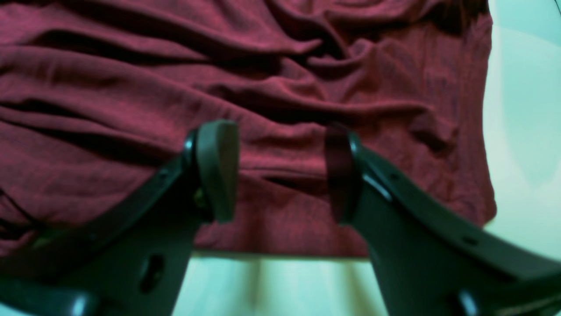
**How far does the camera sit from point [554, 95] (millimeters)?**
Looks like 233 mm.

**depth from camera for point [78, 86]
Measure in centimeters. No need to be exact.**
14 cm, roughly.

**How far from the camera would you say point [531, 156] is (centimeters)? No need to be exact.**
About 20 cm.

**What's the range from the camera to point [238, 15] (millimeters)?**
Around 171 mm.

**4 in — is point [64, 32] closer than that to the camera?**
nope

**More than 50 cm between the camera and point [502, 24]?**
nope

